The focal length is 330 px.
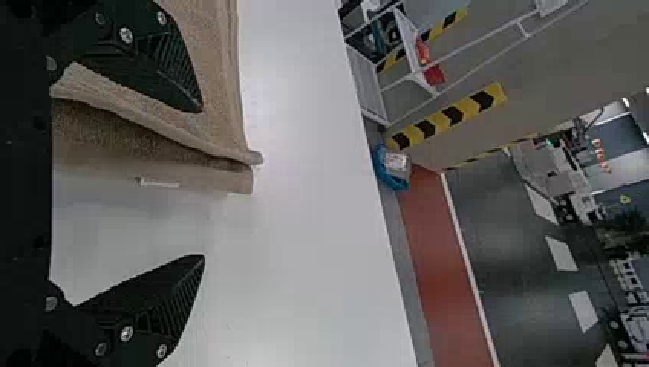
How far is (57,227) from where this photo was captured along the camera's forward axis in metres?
0.183

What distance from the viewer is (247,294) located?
0.831 ft

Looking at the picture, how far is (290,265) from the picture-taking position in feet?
0.963

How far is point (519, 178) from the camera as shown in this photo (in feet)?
18.744

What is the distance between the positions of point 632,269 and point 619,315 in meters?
3.407

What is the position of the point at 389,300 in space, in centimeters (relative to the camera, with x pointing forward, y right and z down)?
(38.0, 6.9, 13.6)

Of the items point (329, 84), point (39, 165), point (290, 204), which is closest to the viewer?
point (39, 165)

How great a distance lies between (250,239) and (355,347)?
149 mm

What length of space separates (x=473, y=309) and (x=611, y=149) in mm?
10343

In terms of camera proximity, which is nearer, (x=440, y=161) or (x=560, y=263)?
(x=440, y=161)

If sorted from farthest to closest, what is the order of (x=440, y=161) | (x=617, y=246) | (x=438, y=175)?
1. (x=617, y=246)
2. (x=438, y=175)
3. (x=440, y=161)

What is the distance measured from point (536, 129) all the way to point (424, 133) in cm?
82.9

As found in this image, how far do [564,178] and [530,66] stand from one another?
6.389 metres

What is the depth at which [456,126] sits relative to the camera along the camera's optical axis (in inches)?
85.06

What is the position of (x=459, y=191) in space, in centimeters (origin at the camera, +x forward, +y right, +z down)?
(319.5, 125.7, 9.5)

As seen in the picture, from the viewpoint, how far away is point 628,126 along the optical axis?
9421mm

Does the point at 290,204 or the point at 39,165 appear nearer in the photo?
the point at 39,165

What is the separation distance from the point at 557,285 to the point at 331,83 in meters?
5.782

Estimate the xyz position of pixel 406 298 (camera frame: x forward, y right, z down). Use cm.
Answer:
(188.8, 43.8, 66.7)

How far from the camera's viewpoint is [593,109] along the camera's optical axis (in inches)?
85.14

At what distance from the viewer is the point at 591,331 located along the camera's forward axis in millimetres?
5363

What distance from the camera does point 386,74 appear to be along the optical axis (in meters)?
2.451

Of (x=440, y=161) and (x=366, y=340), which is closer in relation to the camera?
(x=366, y=340)
